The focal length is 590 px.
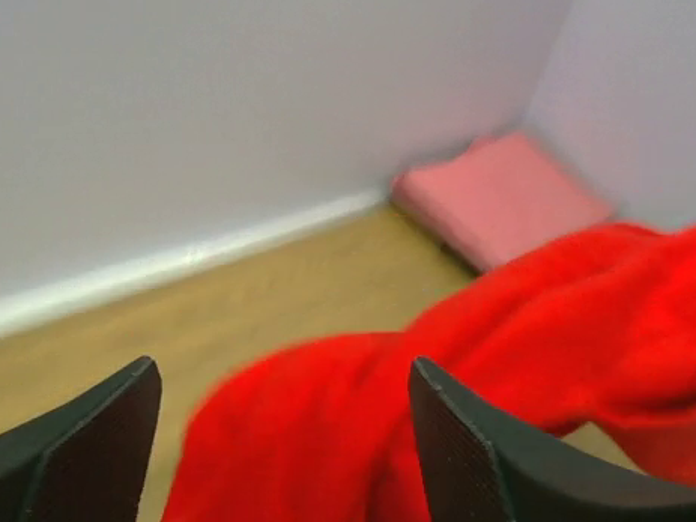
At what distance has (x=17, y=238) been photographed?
0.602 m

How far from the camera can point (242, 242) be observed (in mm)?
781

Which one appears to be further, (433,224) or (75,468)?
(433,224)

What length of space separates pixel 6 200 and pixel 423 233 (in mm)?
530

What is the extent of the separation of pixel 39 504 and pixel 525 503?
6.5cm

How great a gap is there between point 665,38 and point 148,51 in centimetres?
62.1

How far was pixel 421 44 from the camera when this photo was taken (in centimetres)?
74.9

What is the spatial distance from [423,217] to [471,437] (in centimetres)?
73.4

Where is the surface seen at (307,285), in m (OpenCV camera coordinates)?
(-0.053, 0.031, 0.750)

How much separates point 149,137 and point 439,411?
1.887ft

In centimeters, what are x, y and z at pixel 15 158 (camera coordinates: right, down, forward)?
(-31.9, -9.9, 54.8)

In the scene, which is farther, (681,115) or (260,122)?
(681,115)

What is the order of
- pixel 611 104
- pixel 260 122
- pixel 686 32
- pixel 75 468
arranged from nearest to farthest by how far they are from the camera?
pixel 75 468, pixel 260 122, pixel 686 32, pixel 611 104

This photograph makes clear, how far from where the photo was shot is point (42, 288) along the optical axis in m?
0.661

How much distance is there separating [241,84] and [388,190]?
318mm

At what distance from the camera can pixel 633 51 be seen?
0.801m

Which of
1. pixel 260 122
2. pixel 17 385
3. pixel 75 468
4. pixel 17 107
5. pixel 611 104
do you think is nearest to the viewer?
pixel 75 468

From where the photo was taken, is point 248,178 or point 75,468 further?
point 248,178

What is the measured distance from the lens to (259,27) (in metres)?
0.608

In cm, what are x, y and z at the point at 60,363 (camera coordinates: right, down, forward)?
(-31.3, 11.1, 61.4)

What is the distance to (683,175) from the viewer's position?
31.03 inches

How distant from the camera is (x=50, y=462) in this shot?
0.081 meters

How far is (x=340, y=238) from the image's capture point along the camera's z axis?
32.27 inches
